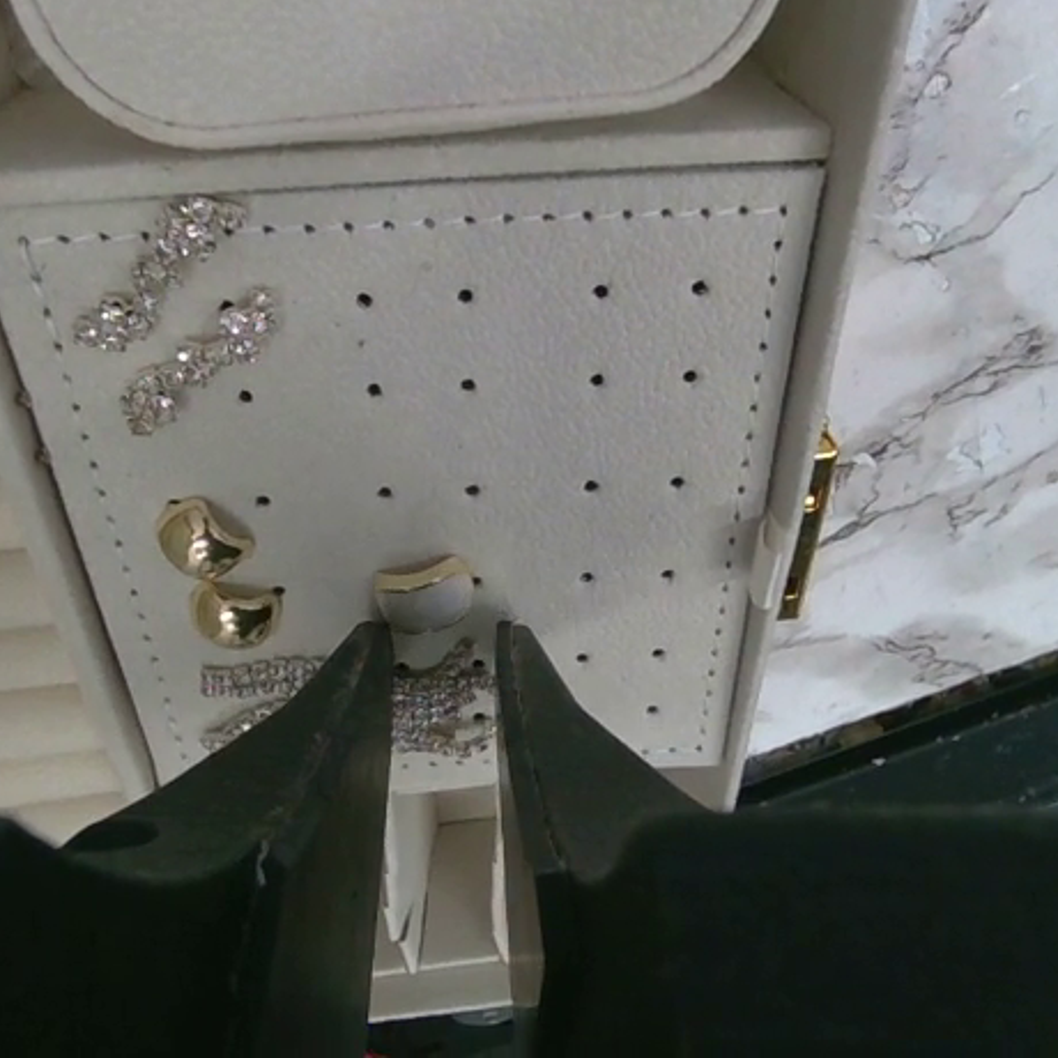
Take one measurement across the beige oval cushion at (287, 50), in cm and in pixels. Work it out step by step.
True size ≈ 6.6 cm
Edge pixels: (37, 50), (744, 50)
Apparent size = 744 - 37 = 707 px
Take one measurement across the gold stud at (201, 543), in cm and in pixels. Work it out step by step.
True size ≈ 1.1 cm
Edge pixels: (164, 513), (230, 566)
Apparent size = sqrt((230 - 164)^2 + (566 - 513)^2) = 85 px
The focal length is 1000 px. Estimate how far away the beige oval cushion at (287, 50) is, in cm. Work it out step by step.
Depth = focal length * true size / apparent size = 1000 * 6.6 / 707 = 9.3 cm
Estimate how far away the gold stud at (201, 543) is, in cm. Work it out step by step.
Depth = focal length * true size / apparent size = 1000 * 1.1 / 85 = 12.9 cm
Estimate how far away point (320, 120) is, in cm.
9.7
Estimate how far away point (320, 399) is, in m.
0.13
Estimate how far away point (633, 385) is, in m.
0.13
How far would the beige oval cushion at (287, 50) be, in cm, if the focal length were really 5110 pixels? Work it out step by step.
Depth = focal length * true size / apparent size = 5110 * 6.6 / 707 = 47.7 cm
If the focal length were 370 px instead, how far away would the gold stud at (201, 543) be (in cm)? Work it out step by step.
Depth = focal length * true size / apparent size = 370 * 1.1 / 85 = 4.8 cm
